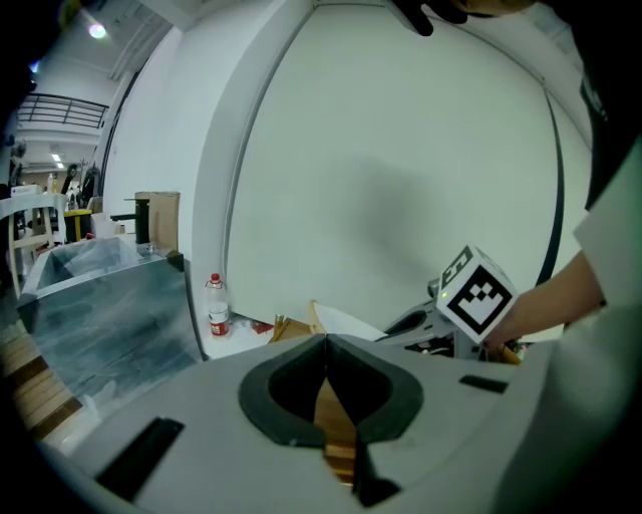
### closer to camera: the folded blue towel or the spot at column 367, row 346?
I can't find the folded blue towel in this picture.

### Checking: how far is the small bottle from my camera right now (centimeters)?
The depth is 53.0 cm.

